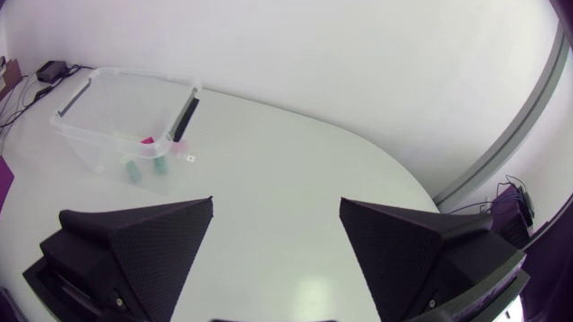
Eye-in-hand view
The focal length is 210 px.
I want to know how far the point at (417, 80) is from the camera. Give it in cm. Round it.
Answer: 49 cm.
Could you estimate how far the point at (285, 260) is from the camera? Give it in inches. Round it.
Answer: 14 in.
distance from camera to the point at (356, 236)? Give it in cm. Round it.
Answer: 9 cm.
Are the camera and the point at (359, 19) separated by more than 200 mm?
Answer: Yes.
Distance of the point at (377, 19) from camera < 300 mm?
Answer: No.
